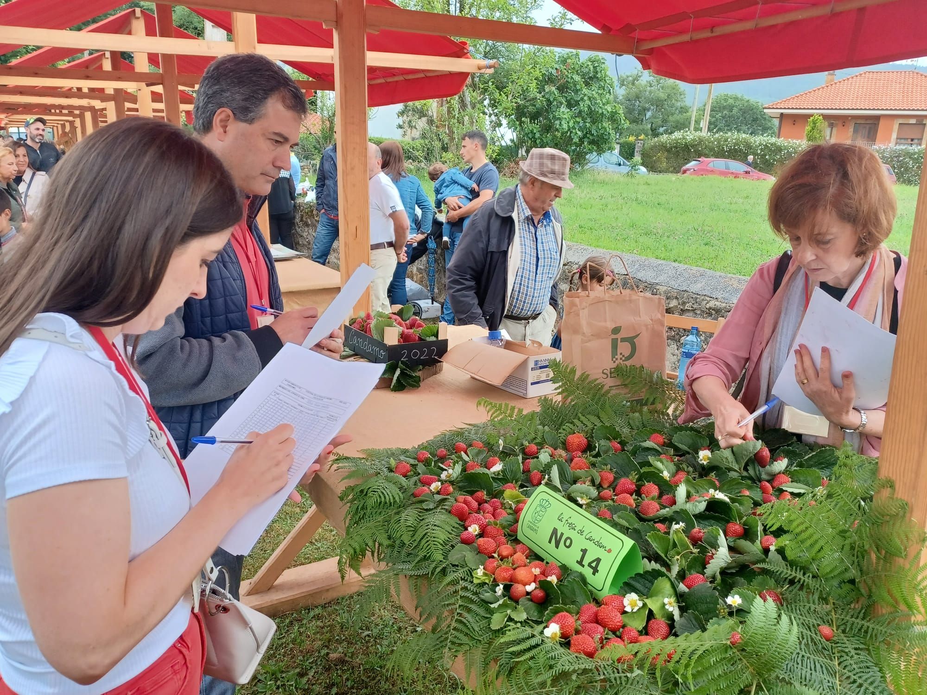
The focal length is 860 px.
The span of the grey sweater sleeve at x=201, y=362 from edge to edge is 0.16m.
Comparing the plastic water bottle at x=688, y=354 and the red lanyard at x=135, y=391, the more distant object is the plastic water bottle.
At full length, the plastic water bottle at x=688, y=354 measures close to 0.19m.
